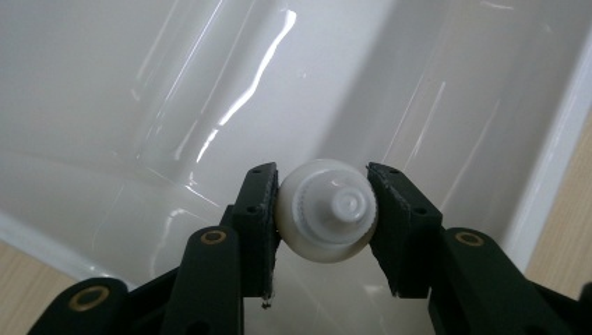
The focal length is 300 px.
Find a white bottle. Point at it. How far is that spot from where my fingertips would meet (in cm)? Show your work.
Where the fingertips would meet: at (321, 187), depth ≈ 11.4 cm
White bottle: at (326, 204), depth ≈ 8.0 cm
Ahead = object depth − fingertip depth = 8.0 − 11.4 = -3.4 cm
Right of the fingertips ≈ -0.2 cm
Down from the fingertips ≈ 0.2 cm
Total distance = √(ahead² + right² + down²) = √((-3.4)² + (-0.2)² + 0.2²) = 3.4 cm
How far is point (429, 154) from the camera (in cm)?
20.4
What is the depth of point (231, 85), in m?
0.210
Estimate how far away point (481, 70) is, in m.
0.211
